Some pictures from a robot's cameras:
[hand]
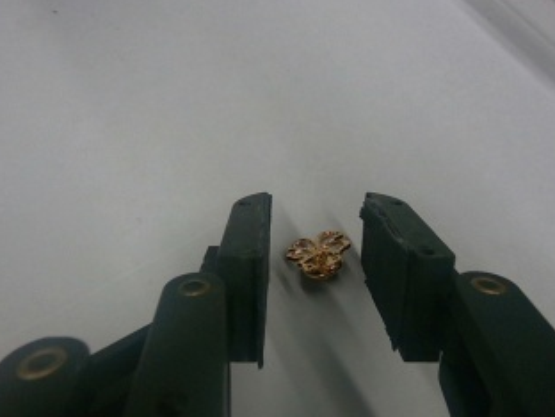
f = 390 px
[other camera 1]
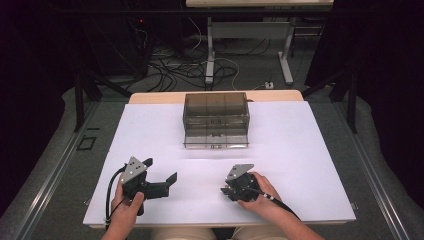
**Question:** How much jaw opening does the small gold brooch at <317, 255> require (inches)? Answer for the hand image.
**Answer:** 0.6

